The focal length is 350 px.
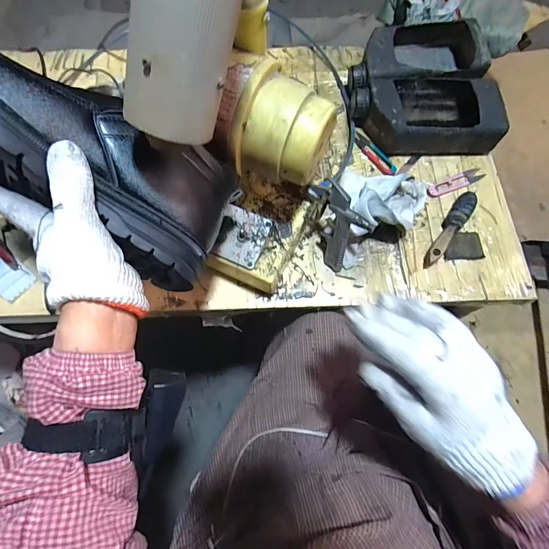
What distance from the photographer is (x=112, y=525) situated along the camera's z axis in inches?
9.45

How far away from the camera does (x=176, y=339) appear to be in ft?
3.016

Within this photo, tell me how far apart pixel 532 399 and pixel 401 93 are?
86.8 centimetres

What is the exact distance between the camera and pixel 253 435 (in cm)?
42.9

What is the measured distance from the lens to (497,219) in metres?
0.529

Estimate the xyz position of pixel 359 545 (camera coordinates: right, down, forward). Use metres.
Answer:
(0.061, 0.195, 0.251)

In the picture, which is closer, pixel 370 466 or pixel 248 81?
pixel 248 81

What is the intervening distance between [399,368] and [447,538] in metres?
0.237

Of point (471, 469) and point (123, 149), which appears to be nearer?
point (471, 469)

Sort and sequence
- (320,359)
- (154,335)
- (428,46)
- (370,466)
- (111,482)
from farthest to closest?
(154,335), (428,46), (320,359), (370,466), (111,482)

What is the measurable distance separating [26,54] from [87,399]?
2.289 ft

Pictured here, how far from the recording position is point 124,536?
244mm

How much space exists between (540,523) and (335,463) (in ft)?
0.611

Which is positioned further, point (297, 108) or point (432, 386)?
point (297, 108)

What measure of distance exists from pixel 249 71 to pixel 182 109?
141 mm

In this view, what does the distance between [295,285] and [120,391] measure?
0.954 ft

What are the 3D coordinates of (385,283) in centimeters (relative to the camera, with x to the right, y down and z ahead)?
(15.6, 1.2, 49.4)

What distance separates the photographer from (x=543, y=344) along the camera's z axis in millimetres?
970

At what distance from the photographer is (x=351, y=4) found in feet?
4.892

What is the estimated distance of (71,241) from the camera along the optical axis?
244 millimetres

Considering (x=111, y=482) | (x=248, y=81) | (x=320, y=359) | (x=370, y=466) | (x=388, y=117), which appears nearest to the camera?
(x=111, y=482)

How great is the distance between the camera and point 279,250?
450 mm

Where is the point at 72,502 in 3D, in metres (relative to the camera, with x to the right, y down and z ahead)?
(-0.130, 0.147, 0.226)
